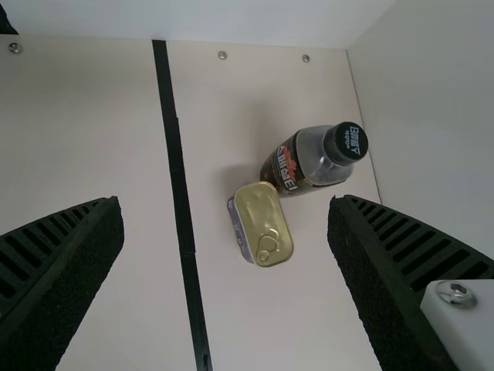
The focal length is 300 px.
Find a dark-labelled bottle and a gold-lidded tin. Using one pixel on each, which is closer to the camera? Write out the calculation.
Dark-labelled bottle: pixel (312, 159), depth: about 30.5 cm
Gold-lidded tin: pixel (266, 220), depth: about 36.5 cm
Depths: 30.5 < 36.5
Answer: dark-labelled bottle
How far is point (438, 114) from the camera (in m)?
0.386
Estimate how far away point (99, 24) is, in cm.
37.0
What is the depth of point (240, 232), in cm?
37.1
